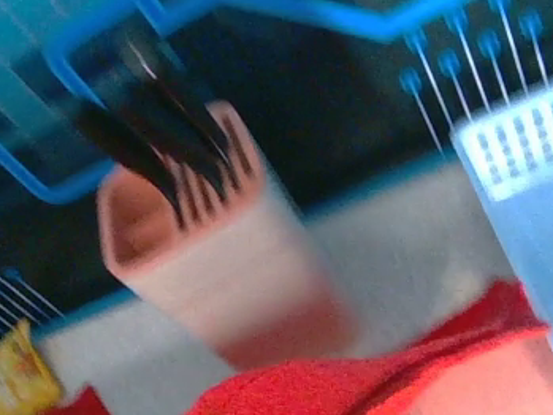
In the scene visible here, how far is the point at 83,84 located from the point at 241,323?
0.269 meters

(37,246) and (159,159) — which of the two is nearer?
(159,159)

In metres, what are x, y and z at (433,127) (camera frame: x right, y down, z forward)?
(0.154, -0.079, 0.630)

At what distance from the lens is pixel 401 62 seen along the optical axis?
1.892 ft

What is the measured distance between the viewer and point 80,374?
0.679m

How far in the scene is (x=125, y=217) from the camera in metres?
0.482

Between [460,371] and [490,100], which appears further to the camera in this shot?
[490,100]

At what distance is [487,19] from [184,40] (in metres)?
0.263

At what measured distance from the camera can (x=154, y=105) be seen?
35.6 cm

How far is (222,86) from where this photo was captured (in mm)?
578

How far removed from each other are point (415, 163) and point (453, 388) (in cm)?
25.3

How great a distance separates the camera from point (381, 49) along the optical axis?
56.6 centimetres

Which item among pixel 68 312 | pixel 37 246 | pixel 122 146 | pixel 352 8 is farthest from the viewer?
pixel 68 312

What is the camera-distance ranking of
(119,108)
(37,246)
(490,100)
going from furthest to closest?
(37,246), (490,100), (119,108)

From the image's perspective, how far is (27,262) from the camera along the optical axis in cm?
71.0

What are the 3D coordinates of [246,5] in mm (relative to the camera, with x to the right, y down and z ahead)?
(-26, -170, 527)

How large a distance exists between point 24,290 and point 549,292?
0.581 meters

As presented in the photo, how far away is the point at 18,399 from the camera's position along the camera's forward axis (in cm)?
66.0

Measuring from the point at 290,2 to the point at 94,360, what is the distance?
17.16 inches

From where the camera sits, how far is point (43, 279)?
733mm

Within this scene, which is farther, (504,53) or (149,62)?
(504,53)

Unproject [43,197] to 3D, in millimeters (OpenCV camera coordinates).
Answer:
(-250, -11, 648)

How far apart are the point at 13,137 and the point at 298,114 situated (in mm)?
280
